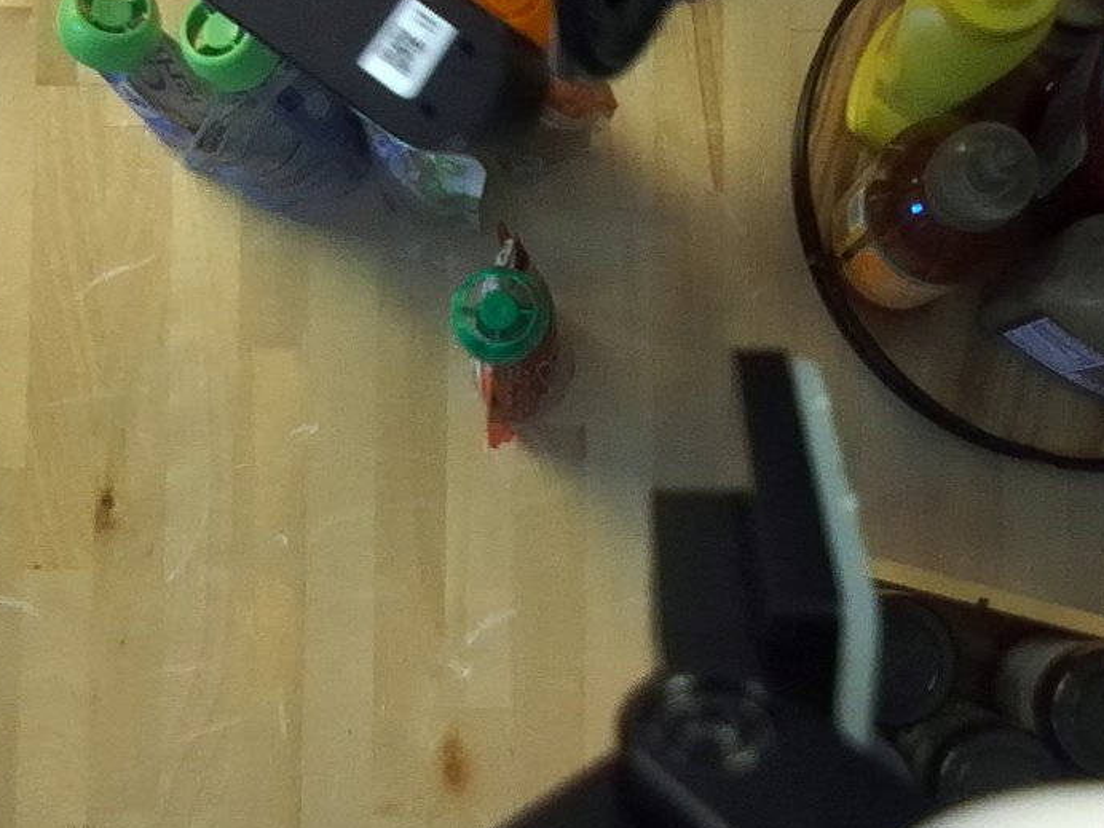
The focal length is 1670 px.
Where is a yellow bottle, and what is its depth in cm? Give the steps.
Location: (964, 32)
Endpoints: (903, 0), (1011, 67)
Apparent size = √((1011 − 903)² + (67 − 0)²) = 127 px
Physical size ≈ 4.2 cm
Depth = focal length × physical size ÷ apparent size = 1670 × 4.2 ÷ 127 = 55.2 cm
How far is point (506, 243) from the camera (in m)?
0.578
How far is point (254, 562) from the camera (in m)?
0.674
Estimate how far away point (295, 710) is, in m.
0.670
